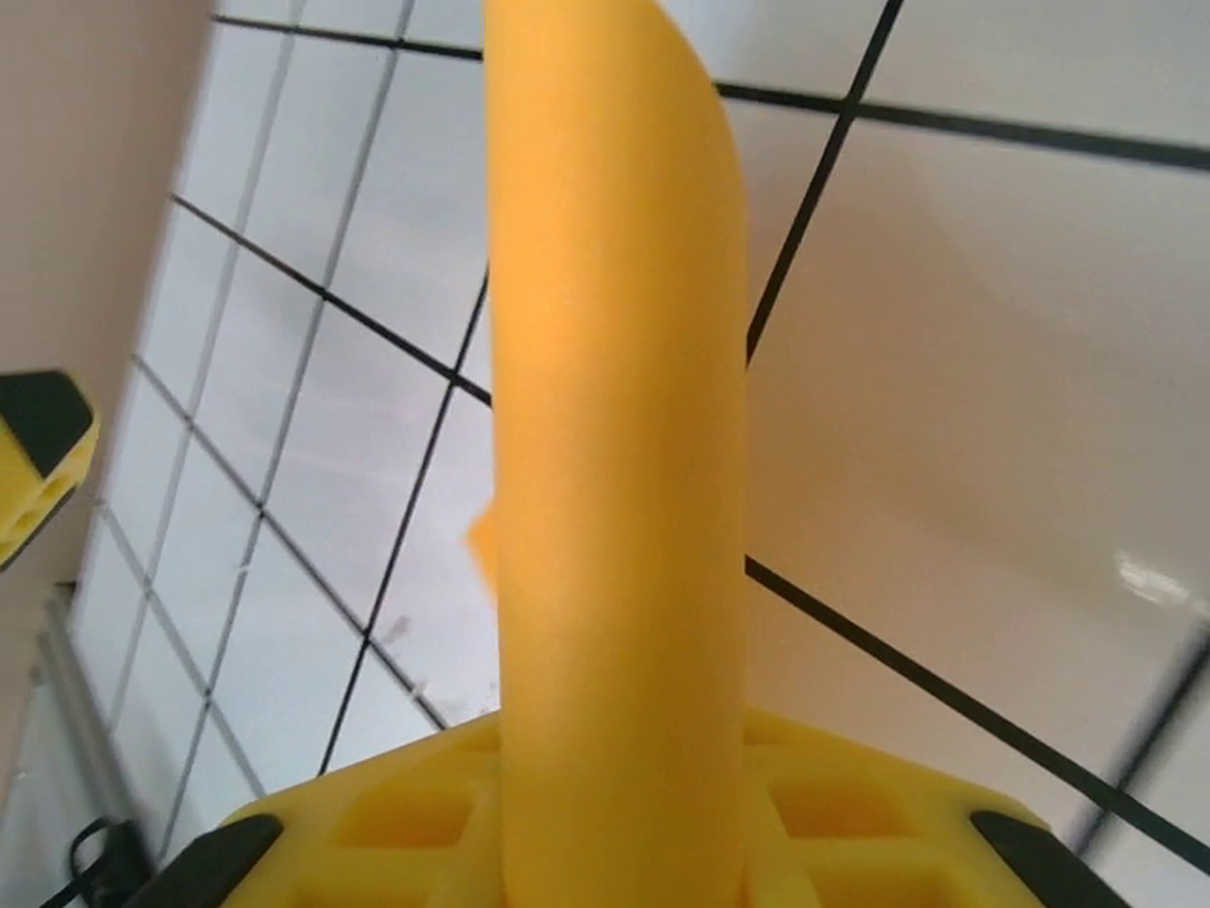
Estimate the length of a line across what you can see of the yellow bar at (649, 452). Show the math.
Real size: about 1.8 cm
Edge pixels: (498, 456), (742, 451)
Apparent size = sqrt((742 - 498)^2 + (456 - 451)^2) = 244 px
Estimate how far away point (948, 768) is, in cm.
13.9
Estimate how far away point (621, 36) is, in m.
0.048
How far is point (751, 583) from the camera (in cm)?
16.9
